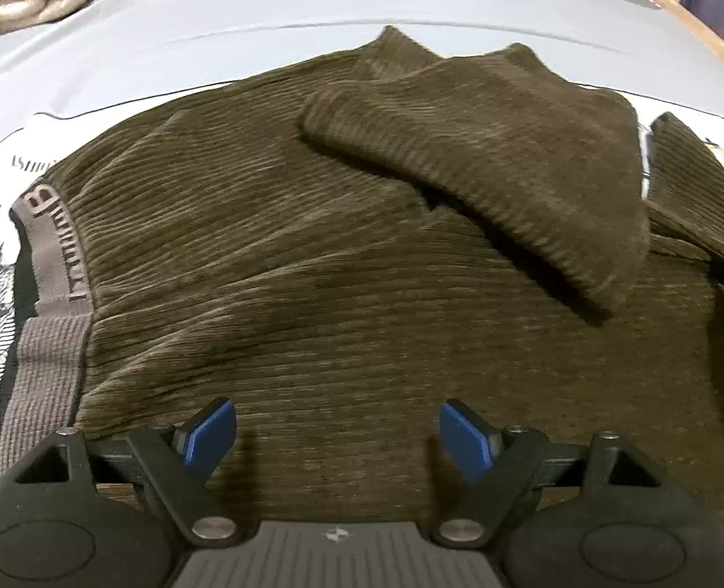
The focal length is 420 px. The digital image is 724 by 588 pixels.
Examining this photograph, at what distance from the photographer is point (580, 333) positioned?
0.239m

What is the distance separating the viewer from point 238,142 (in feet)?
0.940

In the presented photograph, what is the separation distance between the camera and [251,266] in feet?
0.735

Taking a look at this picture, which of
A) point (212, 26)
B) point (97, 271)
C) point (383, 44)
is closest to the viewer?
point (97, 271)

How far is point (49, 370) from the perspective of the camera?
0.588 ft

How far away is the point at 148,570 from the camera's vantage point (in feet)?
0.148

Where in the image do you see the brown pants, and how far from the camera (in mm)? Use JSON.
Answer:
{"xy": [352, 278], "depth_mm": 224}

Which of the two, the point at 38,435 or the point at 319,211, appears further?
the point at 319,211

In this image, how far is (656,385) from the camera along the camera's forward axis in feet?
0.741

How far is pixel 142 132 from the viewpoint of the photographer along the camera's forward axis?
0.281 m

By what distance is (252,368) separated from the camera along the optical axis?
195 millimetres

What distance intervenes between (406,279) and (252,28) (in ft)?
1.332

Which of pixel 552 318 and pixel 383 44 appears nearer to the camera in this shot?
pixel 552 318

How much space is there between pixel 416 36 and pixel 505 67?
0.133m

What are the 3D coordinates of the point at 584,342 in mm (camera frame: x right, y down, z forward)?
(139, 29, 236)

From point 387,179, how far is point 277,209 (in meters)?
0.075

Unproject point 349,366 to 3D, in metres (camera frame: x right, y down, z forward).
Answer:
(-0.006, 0.035, 0.204)

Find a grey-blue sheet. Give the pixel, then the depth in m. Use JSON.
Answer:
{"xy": [251, 12], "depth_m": 0.460}

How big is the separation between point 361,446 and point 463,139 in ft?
0.663
